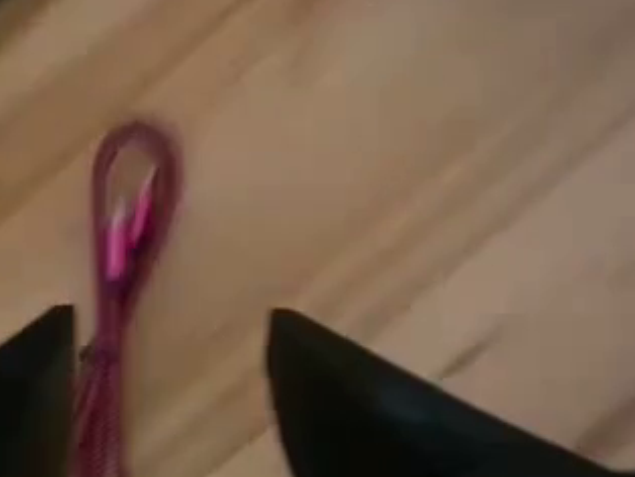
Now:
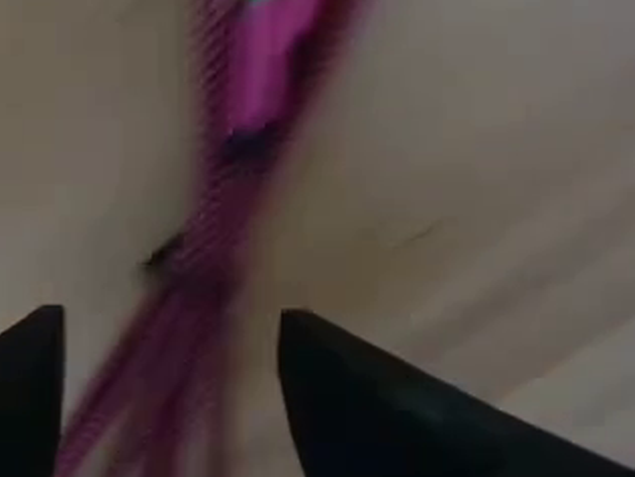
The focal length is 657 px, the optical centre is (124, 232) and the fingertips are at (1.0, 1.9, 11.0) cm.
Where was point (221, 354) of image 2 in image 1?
[117, 404]
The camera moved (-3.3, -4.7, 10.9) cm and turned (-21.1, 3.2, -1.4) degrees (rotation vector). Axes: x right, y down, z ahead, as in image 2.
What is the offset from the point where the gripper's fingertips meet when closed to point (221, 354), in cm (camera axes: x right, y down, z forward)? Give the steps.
Same point in image 1: (117, 404)
Lens distortion: small
With the camera's turn undone = (117, 404) rotated by (21.1, -3.2, 1.4) degrees = (79, 157)
Parallax in y = 157 − 354 = -197 px
Pixels from centre = 157 − 232 = -75 px
Depth = (focal length × move down − pixels from centre × move ahead) ÷ parallax = (657 × (-4.7) − (-75) × 10.9) ÷ (-197) = (-3087.9 − (-817.5)) ÷ (-197) = -2270.4 ÷ (-197) = 11.5 cm
Right of the camera = (x − centre x) × depth ÷ focal length = (221 − 124) × 11.5 ÷ 657 = 1.7 cm
Down from the camera = (y − centre y) × depth ÷ focal length = (354 − 232) × 11.5 ÷ 657 = 2.1 cm
Offset = (right, down, depth) − fingertips = (1.7, 2.1, 11.5) − (1.0, 1.9, 11.0) = (0.7, 0.2, 0.5) cm
Between the fingers? yes
